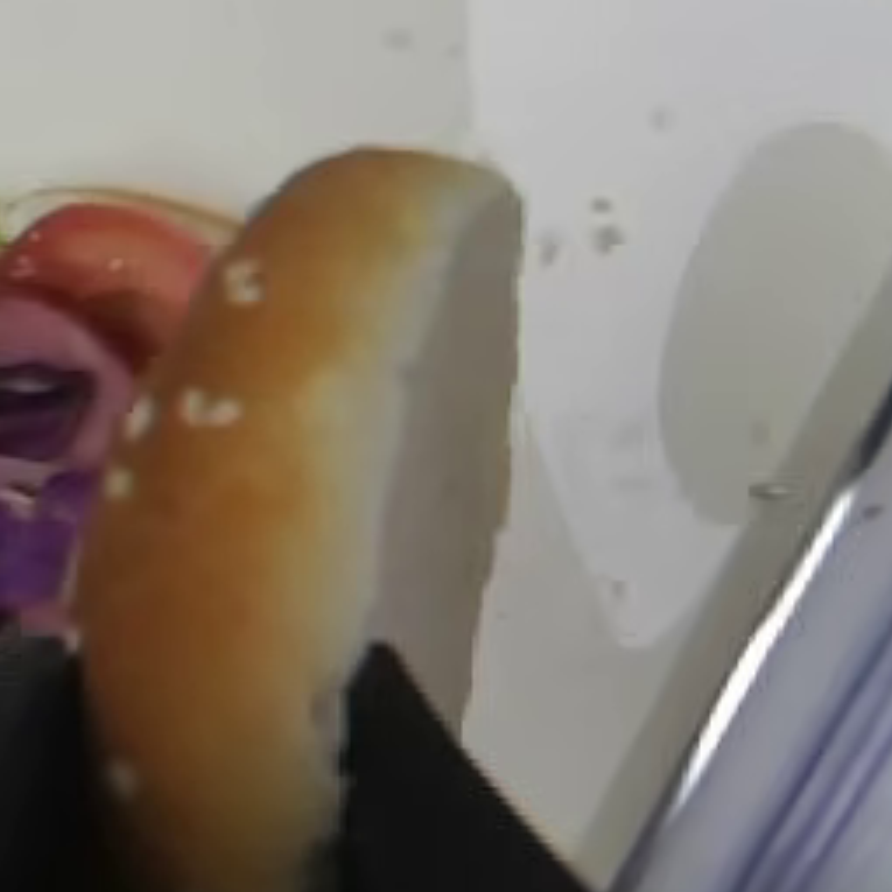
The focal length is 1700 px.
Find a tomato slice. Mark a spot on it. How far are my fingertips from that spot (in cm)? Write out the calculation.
Where the fingertips would meet: pixel (195, 777), depth ~ 11.9 cm
Tomato slice: pixel (124, 267), depth ~ 26.4 cm
Ahead = object depth - fingertip depth = 26.4 - 11.9 = 14.5 cm
Right of the fingertips ~ -1.1 cm
Down from the fingertips ~ -3.9 cm
Straight-line distance = sqrt(ahead**2 + right**2 + down**2) = sqrt(14.5**2 + (-1.1)**2 + (-3.9)**2) = 15.1 cm
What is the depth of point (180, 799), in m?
0.10
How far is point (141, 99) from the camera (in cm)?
28.8
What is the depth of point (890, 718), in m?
0.24
